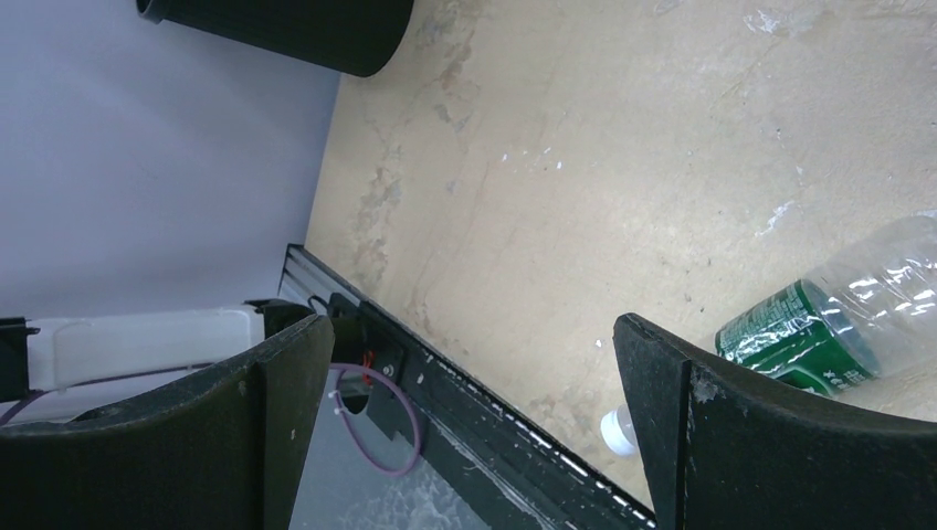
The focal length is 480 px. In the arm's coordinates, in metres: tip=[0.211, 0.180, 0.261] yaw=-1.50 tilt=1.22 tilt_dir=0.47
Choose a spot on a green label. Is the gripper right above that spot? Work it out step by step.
Green label: pixel (779, 341)
Where the gripper would land: (721, 330)
Error right in the picture: about 0.035 m
Error up in the picture: about -0.007 m
Picture right, in the arm's axes = (cos(yaw), sin(yaw)) = (cos(-1.50), sin(-1.50)) = (0.071, -0.997)
Picture up, in the arm's axes = (-sin(yaw), cos(yaw)) = (0.997, 0.071)
Move = error right * picture right + error up * picture up = 0.035 * (0.071, -0.997) + (-0.007) * (0.997, 0.071) = (-0.004, -0.035) m
New position = tip + move = (0.211, 0.180) + (-0.004, -0.035) = (0.207, 0.145) m
Distance to move = sqrt((-0.004)^2 + (-0.035)^2) = 0.035 m
Lined up (within 0.02 m)? 0.035 >= 0.02, so no
